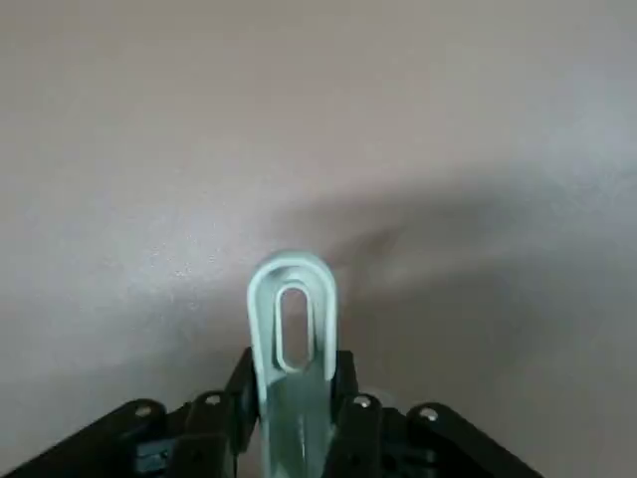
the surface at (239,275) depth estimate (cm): 22.2
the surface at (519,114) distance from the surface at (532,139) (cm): 1.7
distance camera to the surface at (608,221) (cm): 21.8
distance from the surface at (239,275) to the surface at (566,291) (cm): 18.7
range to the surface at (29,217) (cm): 22.4
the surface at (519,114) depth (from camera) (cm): 22.0
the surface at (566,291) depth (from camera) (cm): 21.8
